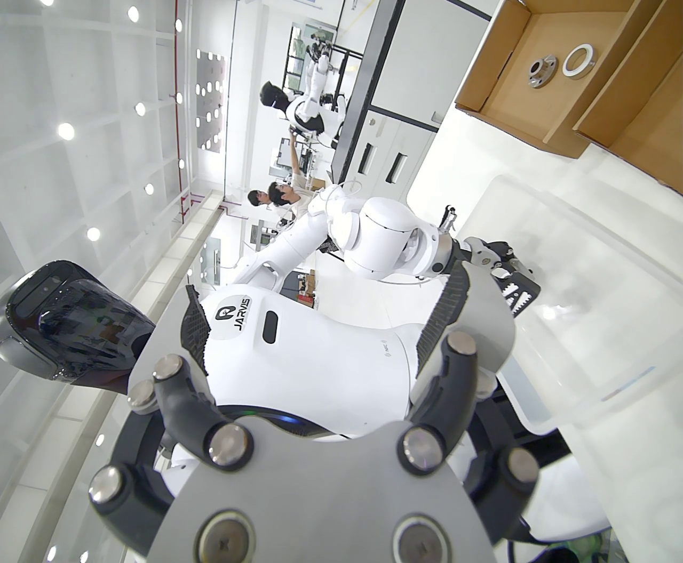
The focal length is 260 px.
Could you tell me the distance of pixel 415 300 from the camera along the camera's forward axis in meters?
1.948

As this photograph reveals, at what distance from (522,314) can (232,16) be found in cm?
608.2

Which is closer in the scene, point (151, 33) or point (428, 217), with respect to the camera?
point (428, 217)

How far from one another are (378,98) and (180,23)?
5.367 metres

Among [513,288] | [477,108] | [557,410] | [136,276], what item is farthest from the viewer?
[136,276]

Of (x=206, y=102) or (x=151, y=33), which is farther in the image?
(x=206, y=102)

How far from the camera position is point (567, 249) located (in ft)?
1.121

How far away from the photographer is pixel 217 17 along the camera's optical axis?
4.145m

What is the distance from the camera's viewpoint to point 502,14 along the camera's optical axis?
17.92 inches

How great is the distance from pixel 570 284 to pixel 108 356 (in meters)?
0.718

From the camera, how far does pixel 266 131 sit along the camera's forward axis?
5119 mm

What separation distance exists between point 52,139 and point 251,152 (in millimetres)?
3250

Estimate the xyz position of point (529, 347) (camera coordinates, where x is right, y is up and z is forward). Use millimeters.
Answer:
(306, -118, 368)

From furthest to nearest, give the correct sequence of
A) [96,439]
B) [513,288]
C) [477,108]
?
[96,439] → [477,108] → [513,288]

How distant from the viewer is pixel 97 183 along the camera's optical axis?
345.1 cm

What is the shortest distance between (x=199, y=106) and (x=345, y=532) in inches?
254.18

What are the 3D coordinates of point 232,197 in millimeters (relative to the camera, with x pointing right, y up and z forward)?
(-2222, 1687, 5982)

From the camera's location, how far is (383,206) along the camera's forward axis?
32.7 cm

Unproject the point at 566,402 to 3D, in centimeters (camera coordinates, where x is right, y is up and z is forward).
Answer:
(31.0, -17.2, 30.3)

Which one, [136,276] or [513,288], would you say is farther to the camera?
[136,276]

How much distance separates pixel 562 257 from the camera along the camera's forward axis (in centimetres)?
34.6

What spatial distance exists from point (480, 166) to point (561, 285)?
32.8cm

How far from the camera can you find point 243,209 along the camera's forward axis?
19.772 ft
